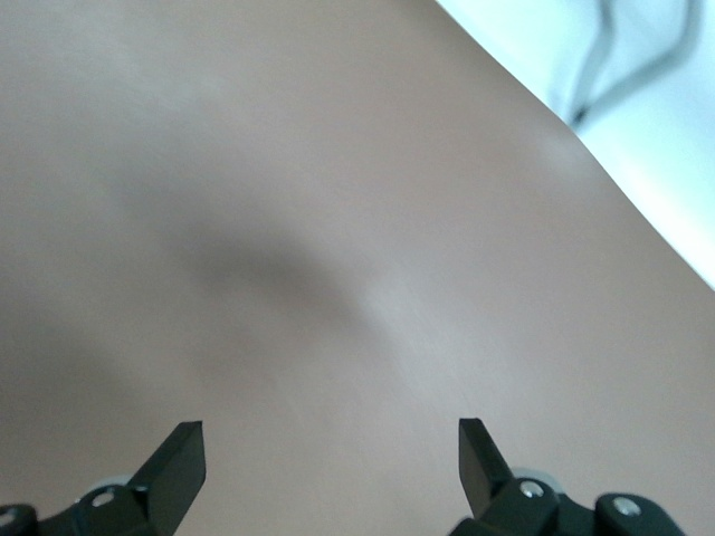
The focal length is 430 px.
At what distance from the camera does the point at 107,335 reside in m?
0.33

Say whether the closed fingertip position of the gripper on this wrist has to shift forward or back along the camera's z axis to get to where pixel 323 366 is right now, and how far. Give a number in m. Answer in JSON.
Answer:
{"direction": "forward", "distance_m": 0.172}

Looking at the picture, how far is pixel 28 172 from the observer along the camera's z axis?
333 mm

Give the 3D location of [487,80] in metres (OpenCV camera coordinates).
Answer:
(0.104, -0.154, 0.351)

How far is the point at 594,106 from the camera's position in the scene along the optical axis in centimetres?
34.0

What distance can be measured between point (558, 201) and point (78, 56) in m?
0.40

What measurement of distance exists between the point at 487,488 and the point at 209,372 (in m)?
0.27

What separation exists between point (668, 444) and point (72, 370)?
1.546 feet

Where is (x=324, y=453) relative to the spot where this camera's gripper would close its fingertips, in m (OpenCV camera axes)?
(-0.017, 0.082, 0.169)

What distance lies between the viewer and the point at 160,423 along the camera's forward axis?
1.077 ft

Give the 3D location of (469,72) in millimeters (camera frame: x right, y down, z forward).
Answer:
(89, -161, 351)

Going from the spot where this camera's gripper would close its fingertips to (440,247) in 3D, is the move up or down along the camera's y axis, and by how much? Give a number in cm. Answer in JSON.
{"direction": "up", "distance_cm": 7.8}

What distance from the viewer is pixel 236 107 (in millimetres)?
343

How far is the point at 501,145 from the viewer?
349 mm

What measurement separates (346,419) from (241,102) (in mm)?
264

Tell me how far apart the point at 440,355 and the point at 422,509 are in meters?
0.12

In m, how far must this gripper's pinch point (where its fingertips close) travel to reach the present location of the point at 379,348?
0.18

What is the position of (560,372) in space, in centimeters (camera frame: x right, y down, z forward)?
(15.9, 8.2, 34.3)

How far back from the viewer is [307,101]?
0.34m

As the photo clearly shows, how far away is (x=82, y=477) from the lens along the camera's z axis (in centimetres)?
32.4

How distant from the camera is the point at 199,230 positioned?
0.34 meters

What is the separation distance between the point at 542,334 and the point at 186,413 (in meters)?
0.28
